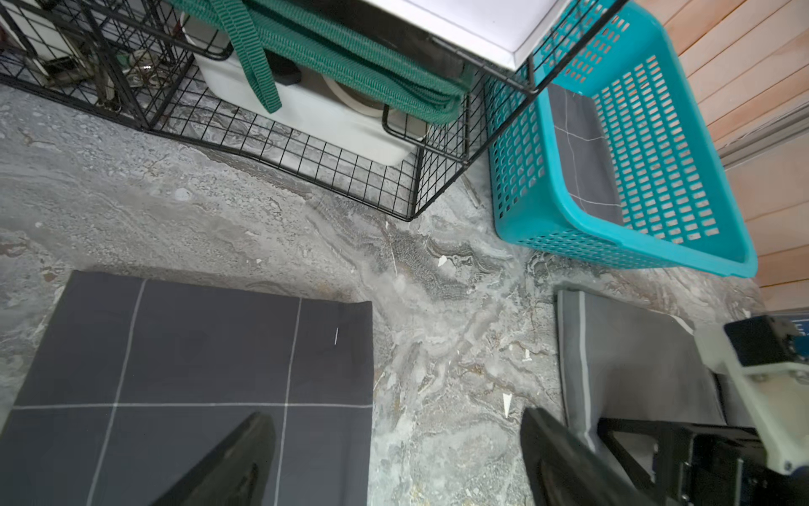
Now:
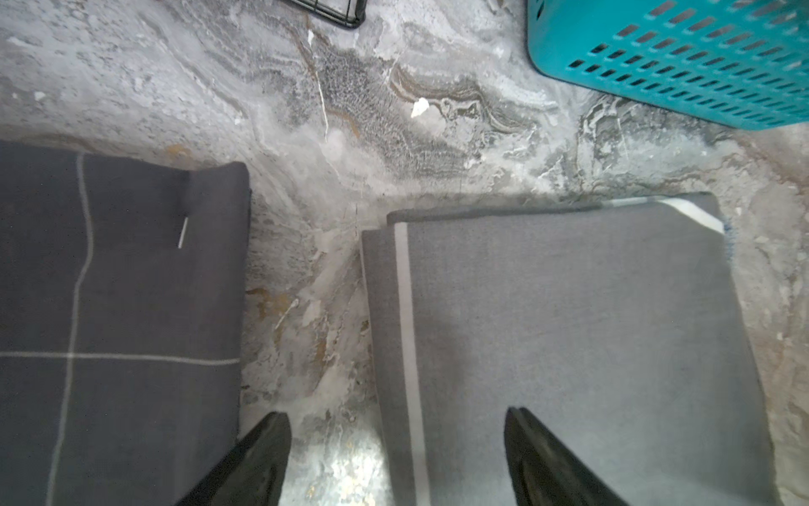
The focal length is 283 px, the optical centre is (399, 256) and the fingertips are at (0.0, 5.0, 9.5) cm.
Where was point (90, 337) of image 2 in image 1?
[295, 394]
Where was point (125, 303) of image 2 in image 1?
[313, 375]
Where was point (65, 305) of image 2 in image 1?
[284, 377]
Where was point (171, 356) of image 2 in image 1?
[339, 404]
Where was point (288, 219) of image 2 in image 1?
[378, 326]
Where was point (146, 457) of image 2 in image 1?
[326, 462]
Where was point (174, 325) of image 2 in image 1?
[340, 387]
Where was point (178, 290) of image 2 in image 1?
[338, 367]
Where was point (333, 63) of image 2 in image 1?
[398, 238]
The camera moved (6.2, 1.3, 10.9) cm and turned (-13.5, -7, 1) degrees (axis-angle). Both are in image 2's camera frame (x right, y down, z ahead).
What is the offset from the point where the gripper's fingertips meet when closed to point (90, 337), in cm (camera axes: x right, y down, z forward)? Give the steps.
Same point in image 1: (295, 394)
Lens distortion: small
Corrected for the turn = (295, 394) rotated by (13.5, 7, -1) degrees = (341, 317)
Parallax in x = 341 − 90 = 251 px
Pixels from centre = 341 − 399 = -58 px
Depth = (focal length × move right − pixels from centre × move ahead) ÷ parallax = (283 × 6.2 − (-58) × 10.9) ÷ 251 = (1754.6 − (-632.2)) ÷ 251 = 2386.8 ÷ 251 = 9.5 cm
Right of the camera = (x − centre x) × depth ÷ focal length = (90 − 399) × 9.5 ÷ 283 = -10.4 cm
Down from the camera = (y − centre y) × depth ÷ focal length = (337 − 256) × 9.5 ÷ 283 = 2.7 cm
From the fingertips = (right, down, depth) − fingertips = (-10.4, 2.7, 9.5) − (0.0, 5.0, 9.5) = (-10.4, -2.3, 0.0) cm
Is that point where the fingertips would close? no
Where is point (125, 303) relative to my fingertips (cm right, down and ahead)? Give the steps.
Same point in image 1: (313, 375)
Lens distortion: small
Corrected for the turn = (313, 375) rotated by (13.5, 7, -1) degrees = (355, 301)
Parallax in x = 355 − 125 = 230 px
Pixels from centre = 355 − 399 = -44 px
Depth = (focal length × move right − pixels from centre × move ahead) ÷ parallax = (283 × 6.2 − (-44) × 10.9) ÷ 230 = (1754.6 − (-479.6)) ÷ 230 = 2234.2 ÷ 230 = 9.7 cm
Right of the camera = (x − centre x) × depth ÷ focal length = (125 − 399) × 9.7 ÷ 283 = -9.4 cm
Down from the camera = (y − centre y) × depth ÷ focal length = (303 − 256) × 9.7 ÷ 283 = 1.6 cm
From the fingertips = (right, down, depth) − fingertips = (-9.4, 1.6, 9.7) − (0.0, 5.0, 9.5) = (-9.4, -3.4, 0.2) cm
Is that point where the fingertips would close? no
